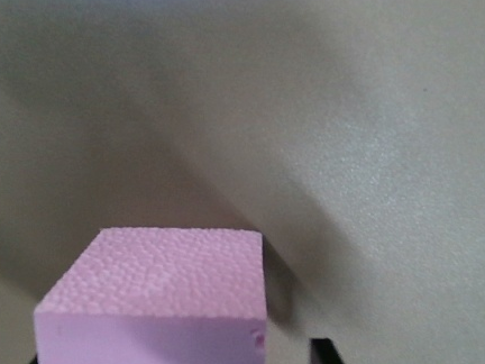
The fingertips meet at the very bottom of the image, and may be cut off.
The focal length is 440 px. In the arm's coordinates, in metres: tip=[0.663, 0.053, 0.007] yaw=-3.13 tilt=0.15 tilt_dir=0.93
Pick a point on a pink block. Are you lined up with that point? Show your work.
Pink block: pixel (152, 357)
Spot straight below the gripper: (190, 347)
Error right in the image ≈ -0.002 m
Error up in the image ≈ 0.030 m, ignoring height (the point only appears below the landing spot because of the viewpoint)
Image right, in the arm's axes = (cos(yaw), sin(yaw)) = (cos(-3.13), sin(-3.13)) = (-1.000, -0.012)
Image up, in the arm's axes = (-sin(yaw), cos(yaw)) = (0.012, -1.000)
Move = error right · image right + error up · image up = -0.002 · (-1.000, -0.012) + 0.030 · (0.012, -1.000) = (0.002, -0.030) m
Goal = tip + move = (0.663, 0.053) + (0.002, -0.030) = (0.665, 0.023) m
Length of the move = √(0.002² + (-0.030)²) = 0.030 m
Lined up (within 0.02 m)? 0.030 ≥ 0.02, so no
